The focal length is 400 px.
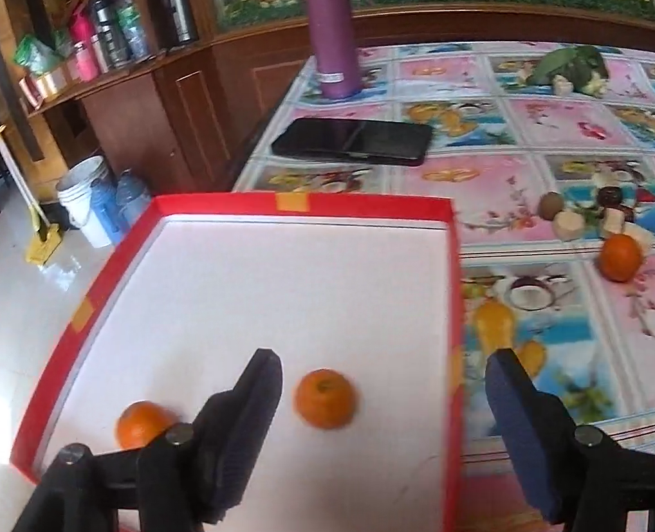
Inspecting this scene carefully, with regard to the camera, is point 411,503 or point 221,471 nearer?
point 221,471

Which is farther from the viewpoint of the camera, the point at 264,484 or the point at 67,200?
the point at 67,200

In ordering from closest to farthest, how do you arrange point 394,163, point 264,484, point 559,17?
point 264,484
point 394,163
point 559,17

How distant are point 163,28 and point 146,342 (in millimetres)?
1523

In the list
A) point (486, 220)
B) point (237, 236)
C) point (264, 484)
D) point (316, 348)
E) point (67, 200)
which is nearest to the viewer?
point (264, 484)

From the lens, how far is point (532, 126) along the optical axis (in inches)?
15.49

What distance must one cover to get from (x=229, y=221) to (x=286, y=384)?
0.169 metres

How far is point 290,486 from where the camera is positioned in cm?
18.0

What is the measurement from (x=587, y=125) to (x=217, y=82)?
137.2 cm

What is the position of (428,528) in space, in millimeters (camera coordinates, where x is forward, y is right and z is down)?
(155, 44, 127)

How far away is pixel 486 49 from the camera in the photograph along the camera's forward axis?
0.549 meters

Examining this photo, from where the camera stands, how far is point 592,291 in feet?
0.749

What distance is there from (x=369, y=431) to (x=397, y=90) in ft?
1.554

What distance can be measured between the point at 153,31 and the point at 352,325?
155.3cm

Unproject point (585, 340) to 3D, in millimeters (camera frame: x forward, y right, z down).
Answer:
(205, 158, 49)

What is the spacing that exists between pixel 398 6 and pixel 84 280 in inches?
68.95

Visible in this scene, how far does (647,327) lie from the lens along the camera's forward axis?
0.196m

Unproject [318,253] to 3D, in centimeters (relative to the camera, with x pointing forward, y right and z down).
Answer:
(29.4, -0.7, -0.9)

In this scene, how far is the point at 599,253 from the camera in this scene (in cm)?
23.1

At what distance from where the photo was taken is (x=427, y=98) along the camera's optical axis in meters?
0.484

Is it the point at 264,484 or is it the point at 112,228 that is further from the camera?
the point at 112,228

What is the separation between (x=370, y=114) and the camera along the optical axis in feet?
1.549

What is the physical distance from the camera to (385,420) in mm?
199
